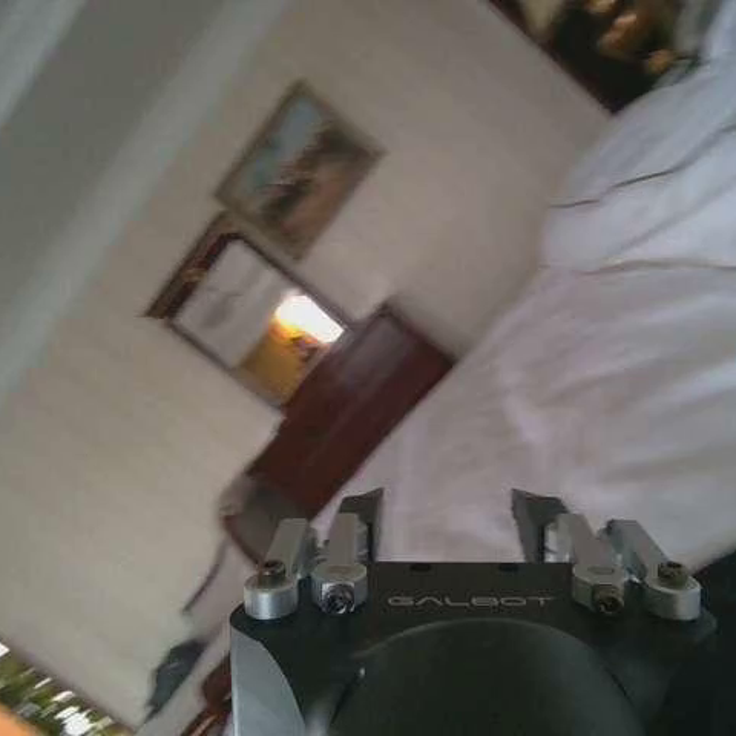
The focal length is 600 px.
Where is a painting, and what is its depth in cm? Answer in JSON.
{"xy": [296, 175], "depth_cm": 338.8}
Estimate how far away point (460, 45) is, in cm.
328.3
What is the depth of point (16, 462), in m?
3.66
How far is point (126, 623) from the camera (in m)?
3.82
